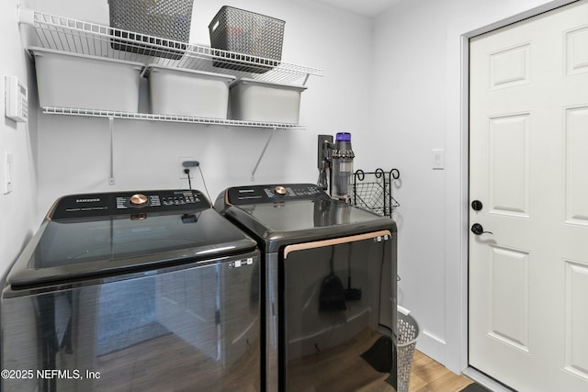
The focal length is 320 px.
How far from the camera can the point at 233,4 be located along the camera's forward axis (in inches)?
77.3

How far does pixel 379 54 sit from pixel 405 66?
31cm

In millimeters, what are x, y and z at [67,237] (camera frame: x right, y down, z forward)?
(-769, 140, 1090)

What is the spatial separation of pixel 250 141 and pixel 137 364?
4.72 feet

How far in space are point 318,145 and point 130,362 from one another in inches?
66.1

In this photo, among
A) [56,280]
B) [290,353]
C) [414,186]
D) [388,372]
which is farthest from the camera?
[414,186]

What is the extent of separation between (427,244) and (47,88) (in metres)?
2.29

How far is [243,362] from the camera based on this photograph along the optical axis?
43.5 inches

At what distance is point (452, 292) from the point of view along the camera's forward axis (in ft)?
6.80

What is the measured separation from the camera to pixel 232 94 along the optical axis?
1877mm

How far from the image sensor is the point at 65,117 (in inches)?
61.7

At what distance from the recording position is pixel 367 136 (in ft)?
8.65

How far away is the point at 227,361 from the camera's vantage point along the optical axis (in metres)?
1.06

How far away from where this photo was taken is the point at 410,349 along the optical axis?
1.69m

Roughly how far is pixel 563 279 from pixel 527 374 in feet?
1.96

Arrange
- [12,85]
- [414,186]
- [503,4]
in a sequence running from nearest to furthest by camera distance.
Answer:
[12,85], [503,4], [414,186]

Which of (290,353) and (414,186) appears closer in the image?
(290,353)

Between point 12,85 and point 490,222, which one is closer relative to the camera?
point 12,85

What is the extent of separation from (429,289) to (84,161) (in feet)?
7.40

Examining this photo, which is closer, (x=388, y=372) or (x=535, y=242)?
(x=388, y=372)

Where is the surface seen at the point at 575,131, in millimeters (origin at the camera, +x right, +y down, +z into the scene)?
(1373, -314, 1565)

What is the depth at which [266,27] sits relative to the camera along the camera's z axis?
1.71 metres

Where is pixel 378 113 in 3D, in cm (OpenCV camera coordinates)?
(68, -66, 257)
